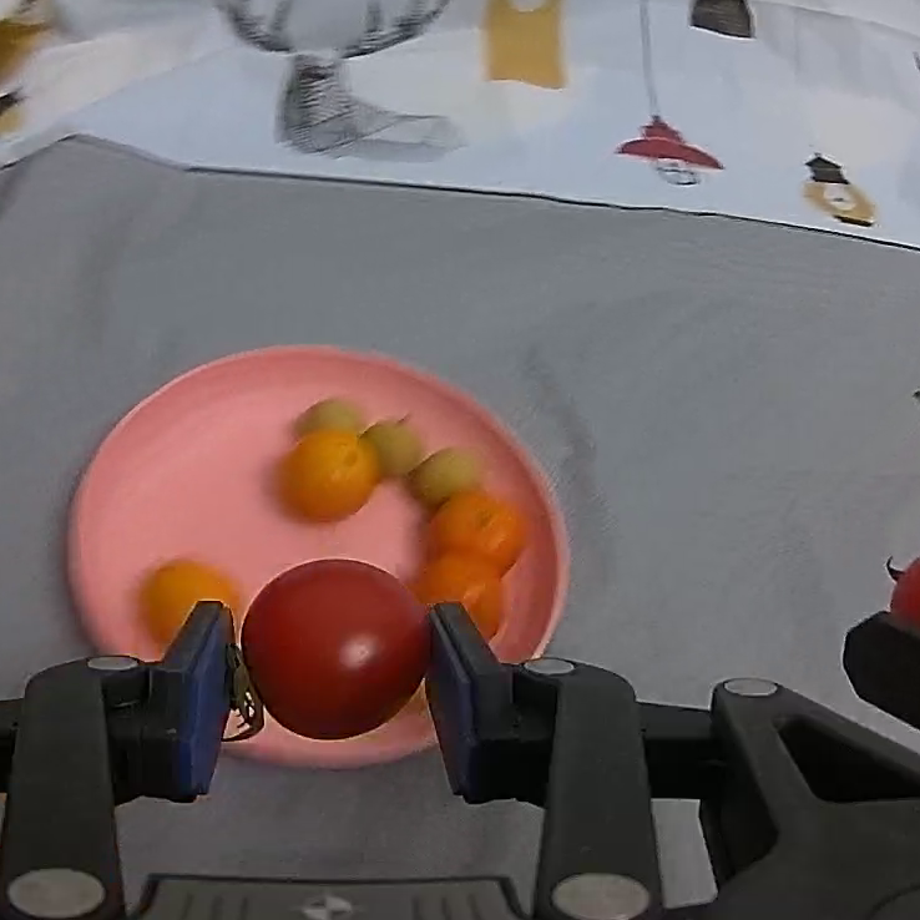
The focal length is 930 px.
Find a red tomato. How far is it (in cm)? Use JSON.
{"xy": [338, 648], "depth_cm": 13.6}
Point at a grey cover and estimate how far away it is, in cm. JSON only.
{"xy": [734, 415], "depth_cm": 46.3}
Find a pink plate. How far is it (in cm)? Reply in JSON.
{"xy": [161, 490], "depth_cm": 39.2}
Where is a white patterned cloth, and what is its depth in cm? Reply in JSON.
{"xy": [610, 66], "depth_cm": 65.5}
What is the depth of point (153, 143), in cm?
56.8
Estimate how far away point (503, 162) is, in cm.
59.2
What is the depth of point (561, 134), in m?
0.616
